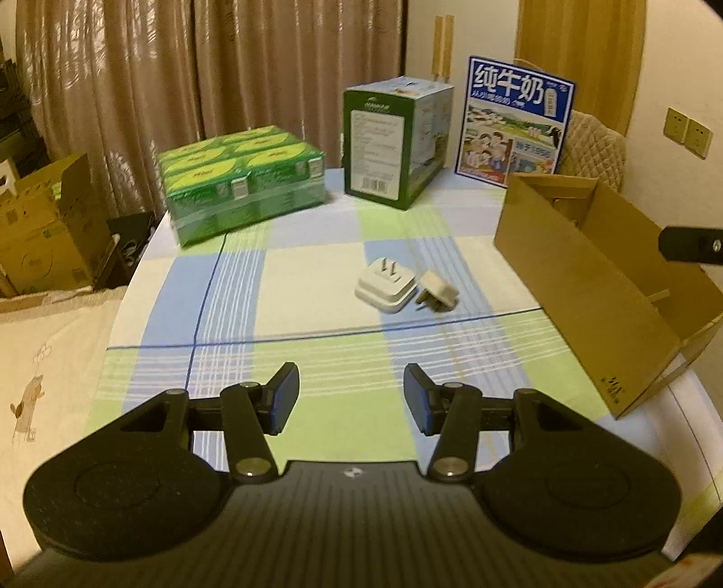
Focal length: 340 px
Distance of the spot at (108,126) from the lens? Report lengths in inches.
44.0

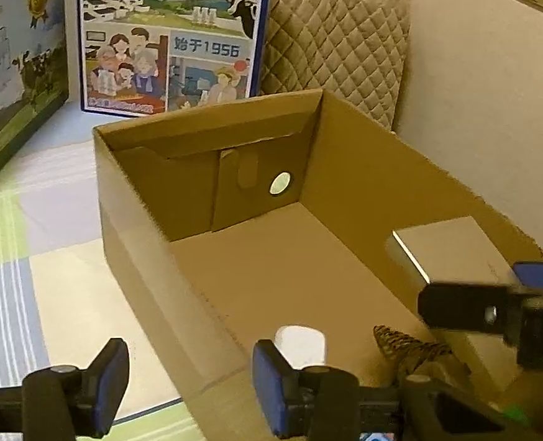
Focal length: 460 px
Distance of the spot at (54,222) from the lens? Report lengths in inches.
15.8

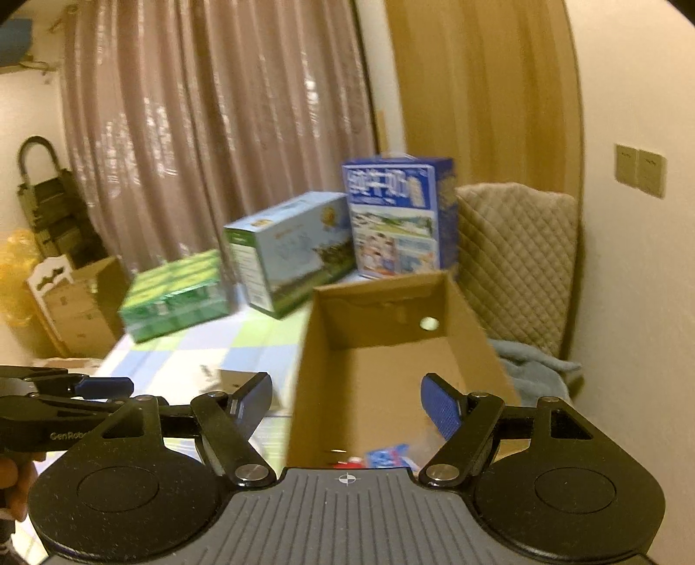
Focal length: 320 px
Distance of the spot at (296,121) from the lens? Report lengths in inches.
54.1

